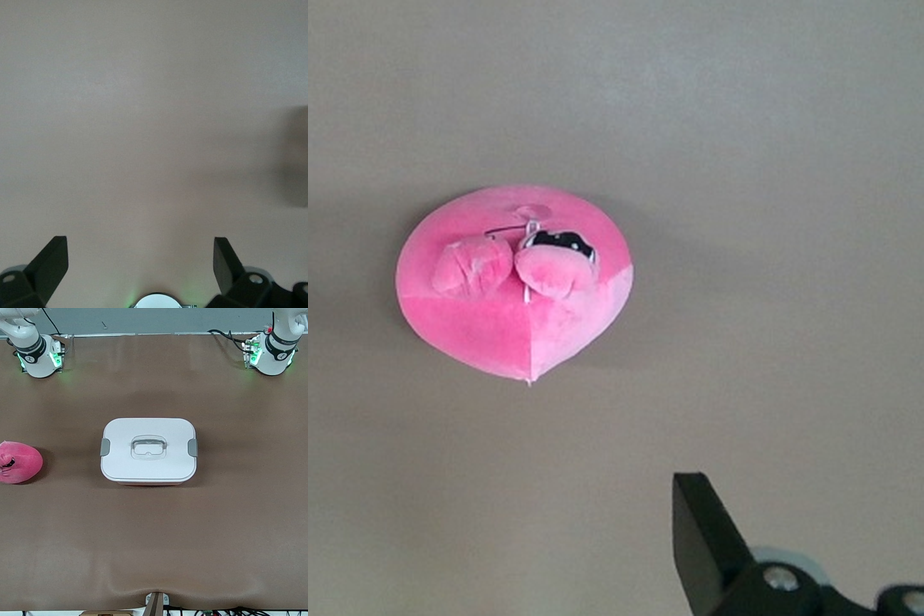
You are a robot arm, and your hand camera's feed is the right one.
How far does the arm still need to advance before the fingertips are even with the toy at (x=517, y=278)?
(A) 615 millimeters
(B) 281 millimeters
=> B
